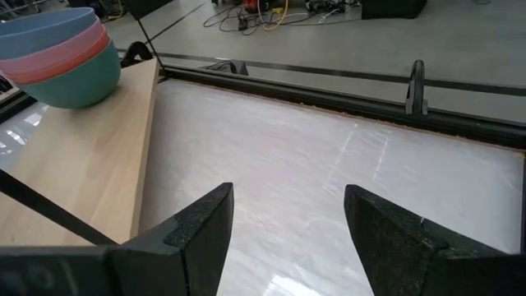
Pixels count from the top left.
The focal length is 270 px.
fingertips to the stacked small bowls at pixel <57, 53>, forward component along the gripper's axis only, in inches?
The stacked small bowls at pixel <57, 53> is 11.1in ahead.
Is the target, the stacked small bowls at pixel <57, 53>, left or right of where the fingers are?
My answer: left.
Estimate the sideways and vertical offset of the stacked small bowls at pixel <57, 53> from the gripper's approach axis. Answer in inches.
To center the stacked small bowls at pixel <57, 53> on the tool axis, the gripper moves 11.6in to the left and 2.1in up.
